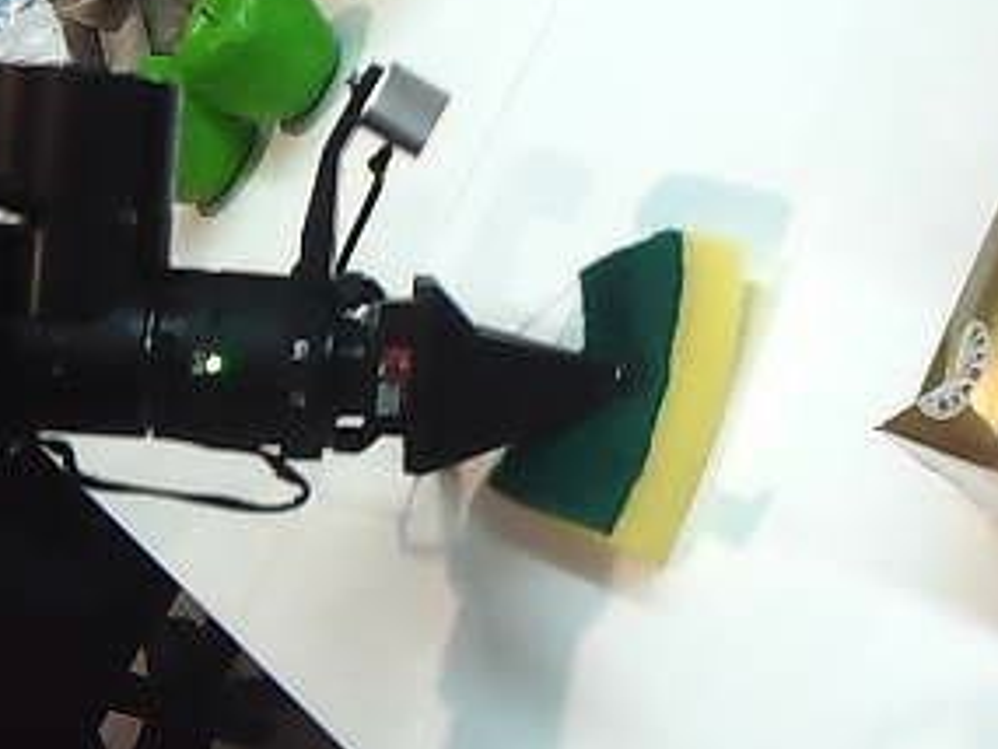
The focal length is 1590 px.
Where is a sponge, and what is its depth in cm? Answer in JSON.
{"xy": [621, 474], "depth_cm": 51.7}
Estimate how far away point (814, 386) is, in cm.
48.4
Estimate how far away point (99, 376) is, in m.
0.482
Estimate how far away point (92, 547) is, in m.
1.890
